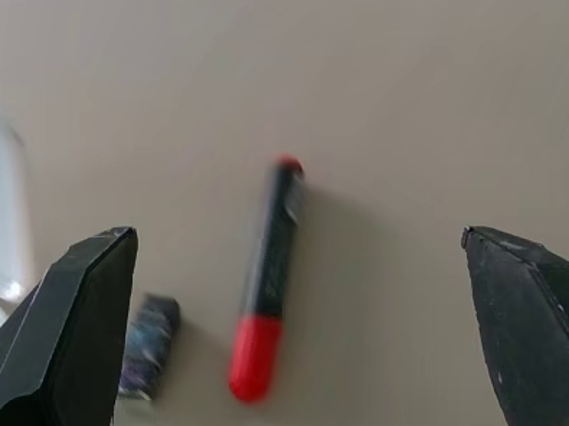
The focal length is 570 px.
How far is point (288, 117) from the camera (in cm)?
32.2
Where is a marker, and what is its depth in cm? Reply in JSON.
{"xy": [258, 331], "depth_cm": 22.2}
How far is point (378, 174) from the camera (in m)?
0.291
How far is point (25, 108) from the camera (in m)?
0.342
